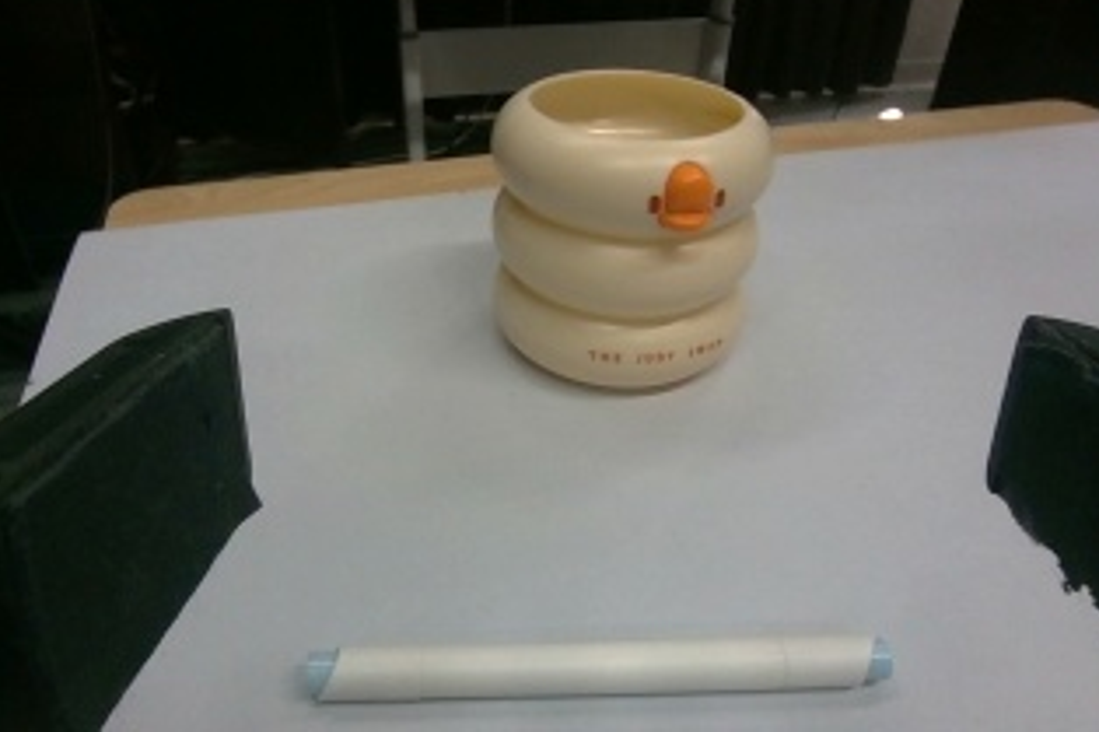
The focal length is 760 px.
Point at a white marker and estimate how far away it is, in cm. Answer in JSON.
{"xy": [596, 667], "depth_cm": 19.6}
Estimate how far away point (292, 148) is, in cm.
177.3
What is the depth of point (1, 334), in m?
1.170
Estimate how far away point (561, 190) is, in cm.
25.1
